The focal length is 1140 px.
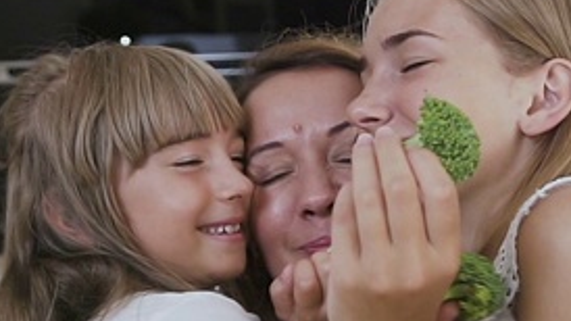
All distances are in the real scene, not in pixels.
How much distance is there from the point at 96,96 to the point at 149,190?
12 centimetres

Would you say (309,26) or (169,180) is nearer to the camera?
(169,180)

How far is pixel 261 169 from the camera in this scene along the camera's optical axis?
1.26 m

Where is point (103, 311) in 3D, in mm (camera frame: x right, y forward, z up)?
(-176, 1125, -147)

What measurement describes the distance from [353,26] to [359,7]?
5cm

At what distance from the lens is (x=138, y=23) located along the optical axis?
8.58 ft

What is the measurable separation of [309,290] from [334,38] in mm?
647

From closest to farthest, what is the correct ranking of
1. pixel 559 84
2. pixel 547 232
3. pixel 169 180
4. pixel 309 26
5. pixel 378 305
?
1. pixel 378 305
2. pixel 547 232
3. pixel 559 84
4. pixel 169 180
5. pixel 309 26

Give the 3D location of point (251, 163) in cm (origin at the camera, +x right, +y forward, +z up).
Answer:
(-4, 127, 0)

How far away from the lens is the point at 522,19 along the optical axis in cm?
103

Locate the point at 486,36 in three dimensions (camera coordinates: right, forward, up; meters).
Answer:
(0.18, 1.02, 0.11)

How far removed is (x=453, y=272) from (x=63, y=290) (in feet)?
1.88

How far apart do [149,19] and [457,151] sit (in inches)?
73.8

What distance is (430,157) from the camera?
0.77m

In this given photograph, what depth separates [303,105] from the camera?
1257mm

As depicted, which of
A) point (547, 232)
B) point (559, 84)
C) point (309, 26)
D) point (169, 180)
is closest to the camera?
point (547, 232)

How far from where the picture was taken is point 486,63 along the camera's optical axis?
1005 mm

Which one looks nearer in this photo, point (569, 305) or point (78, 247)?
point (569, 305)

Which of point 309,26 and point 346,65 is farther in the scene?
point 309,26

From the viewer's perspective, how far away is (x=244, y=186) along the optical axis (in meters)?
1.20

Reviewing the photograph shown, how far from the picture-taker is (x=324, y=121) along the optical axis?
1.23 metres

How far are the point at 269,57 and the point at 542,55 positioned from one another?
0.45 meters

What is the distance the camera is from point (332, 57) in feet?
4.38
